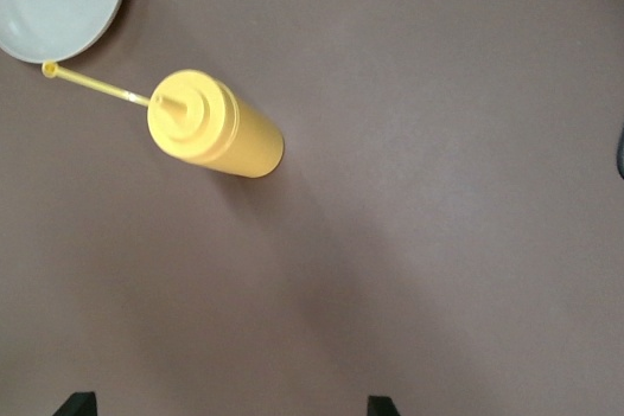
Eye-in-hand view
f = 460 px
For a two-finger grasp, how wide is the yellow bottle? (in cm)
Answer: About 6 centimetres
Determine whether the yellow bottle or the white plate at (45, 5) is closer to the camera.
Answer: The yellow bottle
